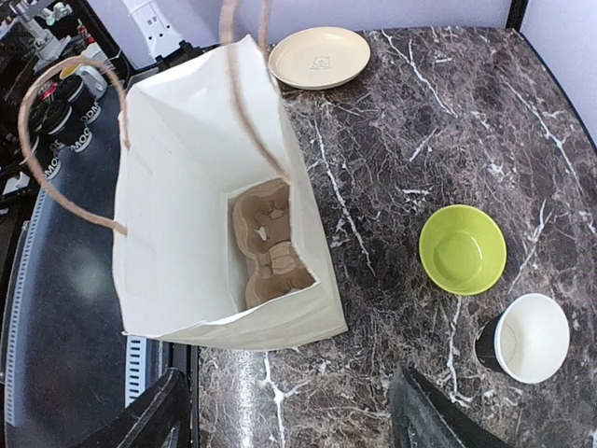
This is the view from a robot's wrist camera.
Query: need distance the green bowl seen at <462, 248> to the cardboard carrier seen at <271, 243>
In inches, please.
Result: That's roughly 10.2 inches.
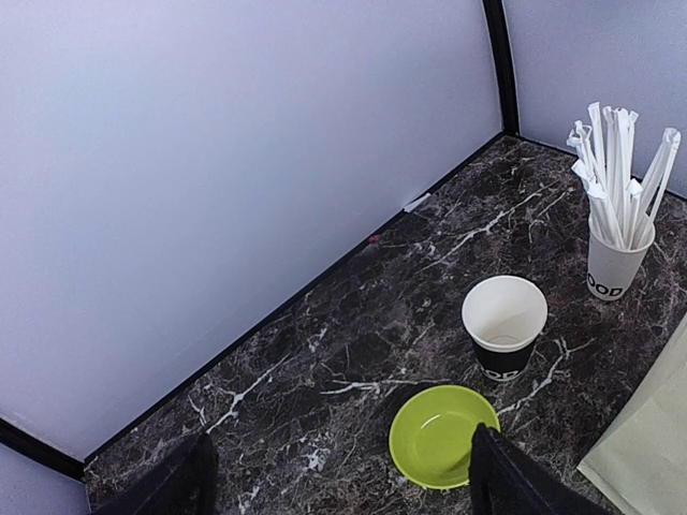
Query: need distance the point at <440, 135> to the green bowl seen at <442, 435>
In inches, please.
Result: That's roughly 21.3 inches.
